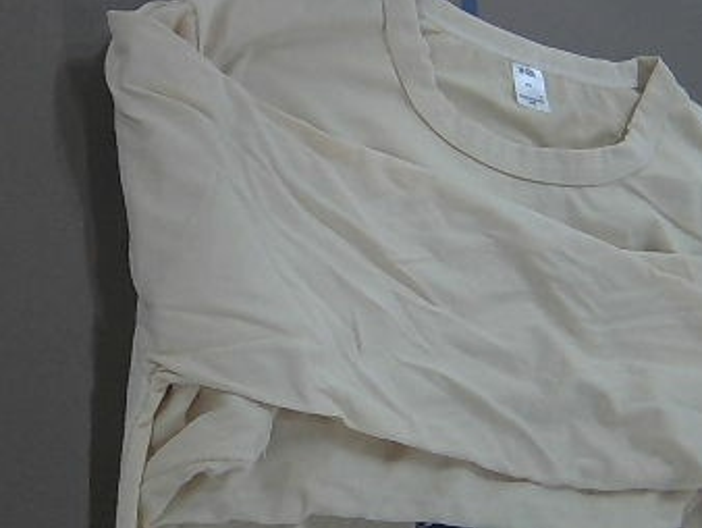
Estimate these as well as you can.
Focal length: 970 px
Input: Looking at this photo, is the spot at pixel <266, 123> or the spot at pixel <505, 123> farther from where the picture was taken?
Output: The spot at pixel <505, 123>.
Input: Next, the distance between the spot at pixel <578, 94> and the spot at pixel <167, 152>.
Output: Roughly 24.1 cm.
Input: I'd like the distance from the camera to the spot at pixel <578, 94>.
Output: Roughly 51.4 cm.
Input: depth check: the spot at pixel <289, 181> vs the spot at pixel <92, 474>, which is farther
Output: The spot at pixel <289, 181>.
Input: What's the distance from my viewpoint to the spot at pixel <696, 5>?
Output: Roughly 59.6 cm.
